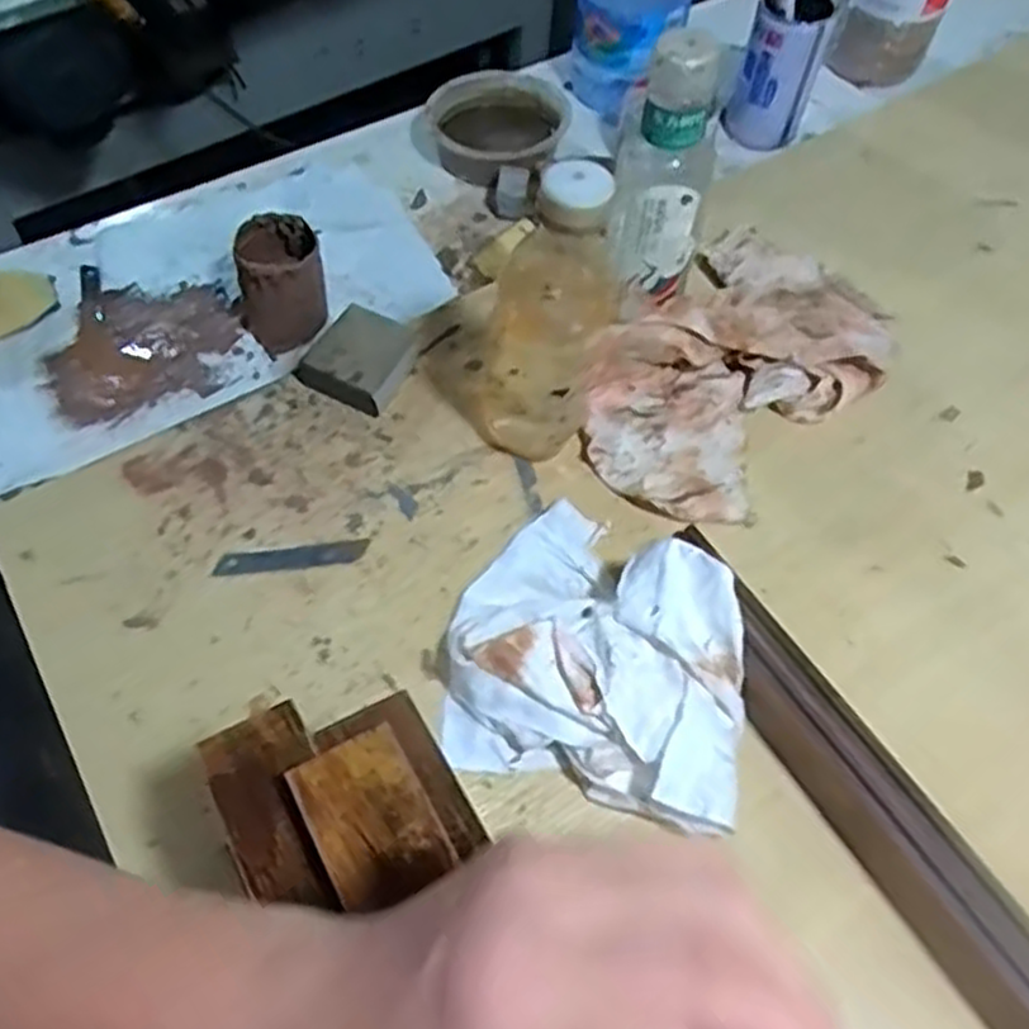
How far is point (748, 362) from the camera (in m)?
0.627
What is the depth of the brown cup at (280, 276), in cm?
69.9
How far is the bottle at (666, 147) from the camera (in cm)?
62.2
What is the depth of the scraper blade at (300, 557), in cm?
60.3
